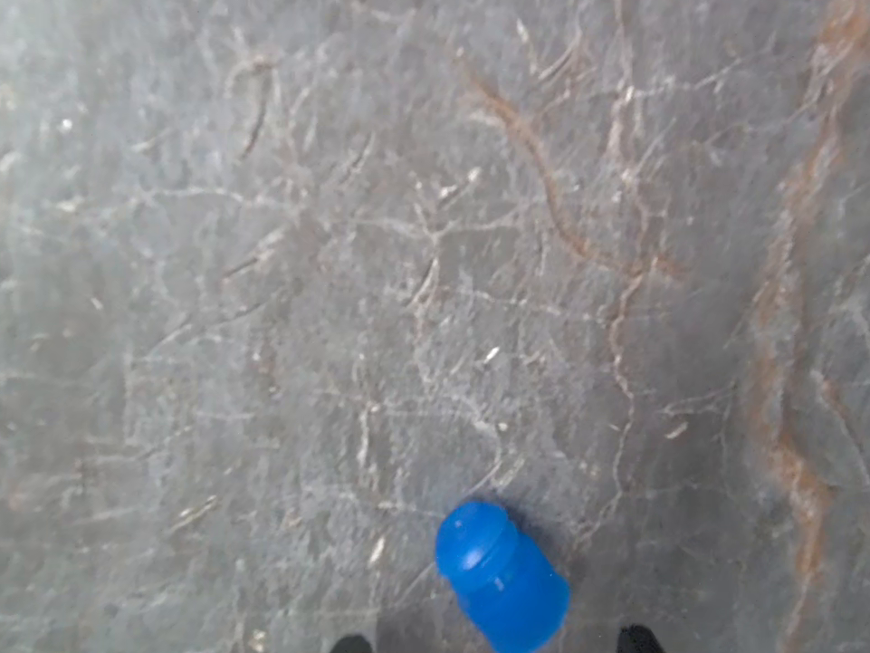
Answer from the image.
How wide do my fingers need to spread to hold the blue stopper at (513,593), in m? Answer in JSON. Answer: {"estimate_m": 0.015}
